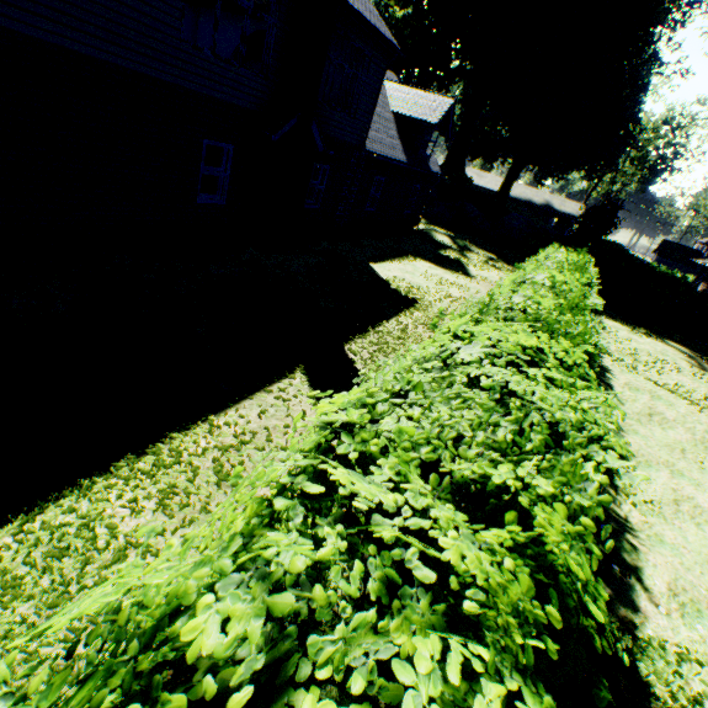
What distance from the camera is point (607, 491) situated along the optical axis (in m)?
7.28

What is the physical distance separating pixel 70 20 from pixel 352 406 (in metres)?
8.73

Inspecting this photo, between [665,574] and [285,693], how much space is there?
644 cm

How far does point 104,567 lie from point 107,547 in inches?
7.9

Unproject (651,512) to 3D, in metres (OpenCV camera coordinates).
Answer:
(5.32, 2.85, 7.17)

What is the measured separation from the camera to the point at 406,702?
1367mm

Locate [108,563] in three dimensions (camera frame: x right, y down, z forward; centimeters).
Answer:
(-219, 187, 344)

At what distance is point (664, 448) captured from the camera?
31.4ft

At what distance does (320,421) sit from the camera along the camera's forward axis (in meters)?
2.68

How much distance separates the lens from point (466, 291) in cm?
1597

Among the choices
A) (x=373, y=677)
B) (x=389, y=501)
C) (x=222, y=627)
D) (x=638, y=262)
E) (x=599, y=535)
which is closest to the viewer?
(x=373, y=677)

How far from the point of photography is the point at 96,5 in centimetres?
699

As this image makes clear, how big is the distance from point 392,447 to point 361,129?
16.1 meters

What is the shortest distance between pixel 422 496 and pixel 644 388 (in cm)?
1284

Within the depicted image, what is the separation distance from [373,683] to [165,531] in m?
3.15

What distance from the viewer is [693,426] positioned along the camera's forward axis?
10.9 metres

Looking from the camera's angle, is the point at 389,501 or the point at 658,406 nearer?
the point at 389,501

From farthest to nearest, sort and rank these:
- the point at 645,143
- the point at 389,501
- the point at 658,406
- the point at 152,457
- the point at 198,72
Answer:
the point at 645,143
the point at 658,406
the point at 198,72
the point at 152,457
the point at 389,501

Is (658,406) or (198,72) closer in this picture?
(198,72)

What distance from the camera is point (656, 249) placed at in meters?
66.8

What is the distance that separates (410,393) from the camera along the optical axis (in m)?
3.16

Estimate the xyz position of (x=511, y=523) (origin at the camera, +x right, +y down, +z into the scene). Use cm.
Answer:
(88, 95, 223)
